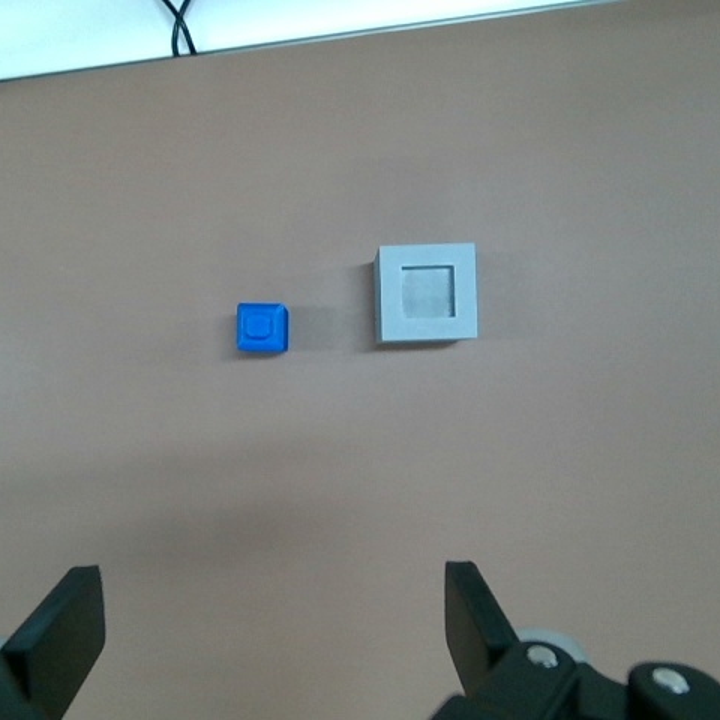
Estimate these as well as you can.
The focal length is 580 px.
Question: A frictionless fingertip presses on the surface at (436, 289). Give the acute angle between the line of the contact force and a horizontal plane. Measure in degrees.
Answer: 90°

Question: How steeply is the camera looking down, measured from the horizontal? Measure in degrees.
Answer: 87°

